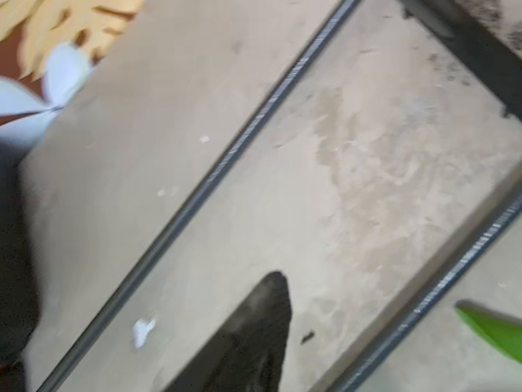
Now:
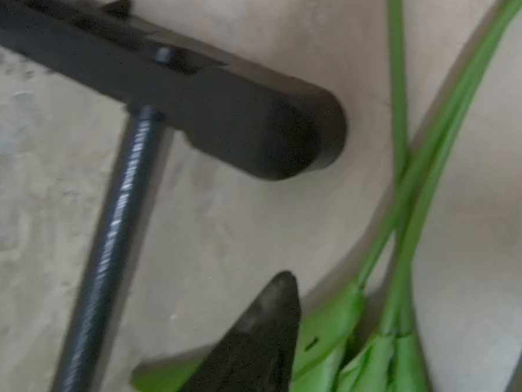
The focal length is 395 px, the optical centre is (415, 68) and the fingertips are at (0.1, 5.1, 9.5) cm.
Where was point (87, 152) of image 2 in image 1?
[474, 146]
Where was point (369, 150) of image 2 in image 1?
out of view
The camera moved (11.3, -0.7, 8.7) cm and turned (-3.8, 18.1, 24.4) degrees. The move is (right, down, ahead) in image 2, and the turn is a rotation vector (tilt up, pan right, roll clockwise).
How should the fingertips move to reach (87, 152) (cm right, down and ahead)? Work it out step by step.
Same point in image 1: (474, 146)
Lens distortion: small
Without the rotation = (474, 146) rotated by (3.8, -18.1, -24.4) degrees = (373, 115)
Shift in x = 373 − 87 = 286 px
Pixels from centre = 373 − 415 = -42 px
Depth = (focal length × move right − pixels from centre × move ahead) ÷ shift = (395 × 11.3 − (-42) × 8.7) ÷ 286 = (4463.5 − (-365.4)) ÷ 286 = 4828.9 ÷ 286 = 16.9 cm
Right of the camera ≈ -14.1 cm
Down from the camera ≈ 3.4 cm
From the fingertips = (right, down, depth) − fingertips = (-14.1, 3.4, 16.9) − (0.1, 5.1, 9.5) = (-14.2, -1.7, 7.4) cm
Would the fingertips close on that exact spot? no
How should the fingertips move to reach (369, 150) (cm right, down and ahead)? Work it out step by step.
Same point in image 1: out of view, so can't triangulate
Estimated depth ≈ 14.0 cm
Right of the camera ≈ -1.7 cm
Down from the camera ≈ 2.7 cm
From the fingertips = (right, down, depth) − fingertips = (-1.7, 2.7, 14.0) − (0.1, 5.1, 9.5) = (-1.8, -2.4, 4.5) cm
Would the fingertips close on that exact spot? no
